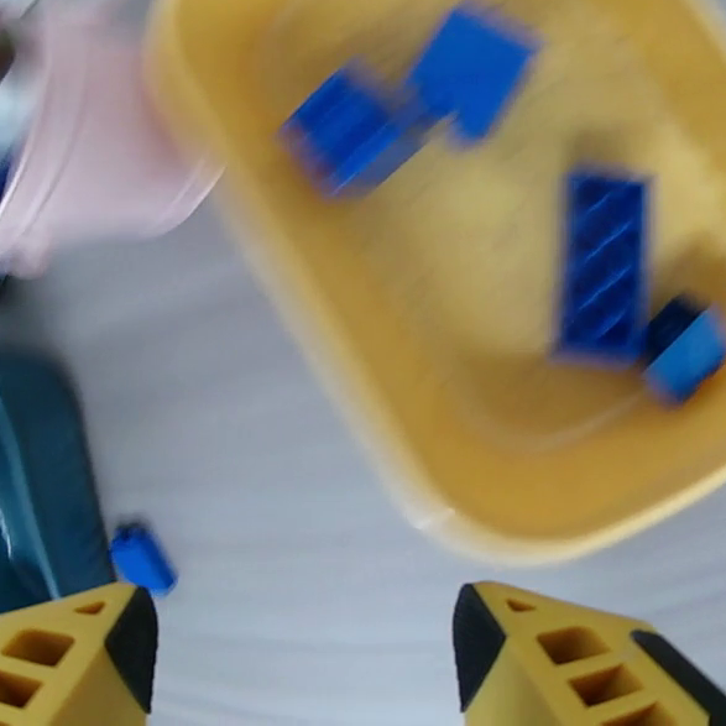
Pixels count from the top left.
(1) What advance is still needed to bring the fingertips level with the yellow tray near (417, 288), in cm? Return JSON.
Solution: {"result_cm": 13}
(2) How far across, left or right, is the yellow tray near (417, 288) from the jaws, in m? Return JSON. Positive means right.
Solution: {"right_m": 0.04}
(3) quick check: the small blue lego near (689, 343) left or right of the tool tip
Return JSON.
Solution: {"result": "right"}
